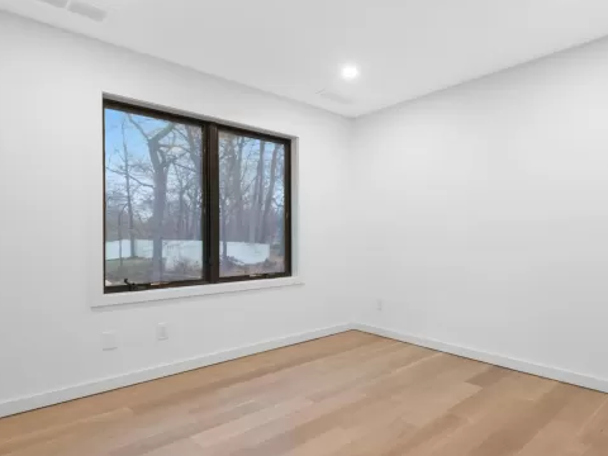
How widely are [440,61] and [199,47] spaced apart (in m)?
1.90

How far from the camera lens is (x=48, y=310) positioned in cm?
288

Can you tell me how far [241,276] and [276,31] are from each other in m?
2.24

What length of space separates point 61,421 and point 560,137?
3.93m

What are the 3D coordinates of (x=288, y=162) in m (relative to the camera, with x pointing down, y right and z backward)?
(-0.71, -0.14, -4.45)

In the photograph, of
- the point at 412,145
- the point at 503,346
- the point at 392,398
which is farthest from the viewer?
the point at 412,145

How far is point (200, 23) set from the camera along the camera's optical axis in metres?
2.82

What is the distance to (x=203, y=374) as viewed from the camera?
336 centimetres

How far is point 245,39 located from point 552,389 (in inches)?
134

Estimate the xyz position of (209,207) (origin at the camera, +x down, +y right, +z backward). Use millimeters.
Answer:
(-191, -837, -3829)

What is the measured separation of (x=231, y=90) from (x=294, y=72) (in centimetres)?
64

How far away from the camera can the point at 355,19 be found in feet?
8.69

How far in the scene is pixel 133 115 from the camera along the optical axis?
3.46 m

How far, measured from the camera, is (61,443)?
2.32 meters

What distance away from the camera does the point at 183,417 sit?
8.45ft

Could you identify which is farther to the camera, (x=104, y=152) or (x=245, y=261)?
(x=245, y=261)

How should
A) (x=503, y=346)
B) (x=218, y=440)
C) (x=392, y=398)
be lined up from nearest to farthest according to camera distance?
1. (x=218, y=440)
2. (x=392, y=398)
3. (x=503, y=346)

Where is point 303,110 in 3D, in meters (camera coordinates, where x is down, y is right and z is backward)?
(-1.26, 0.02, -4.36)

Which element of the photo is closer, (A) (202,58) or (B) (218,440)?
(B) (218,440)

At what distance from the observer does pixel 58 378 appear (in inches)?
114

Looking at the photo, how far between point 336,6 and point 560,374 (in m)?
3.09

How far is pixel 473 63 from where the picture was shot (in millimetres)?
3209

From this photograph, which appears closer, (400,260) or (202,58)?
(202,58)
